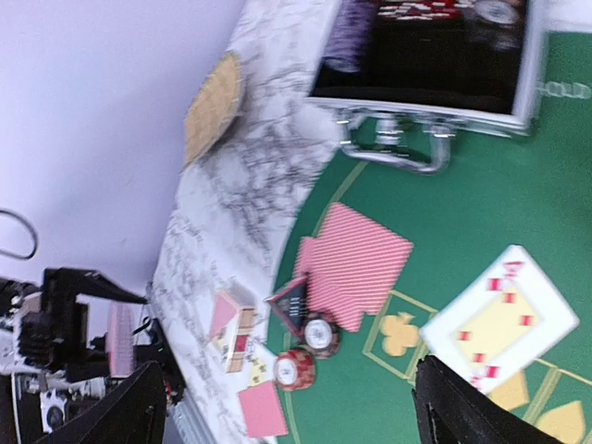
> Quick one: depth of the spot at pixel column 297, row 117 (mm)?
356mm
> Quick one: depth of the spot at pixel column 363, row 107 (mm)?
239mm
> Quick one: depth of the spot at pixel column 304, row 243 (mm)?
308mm
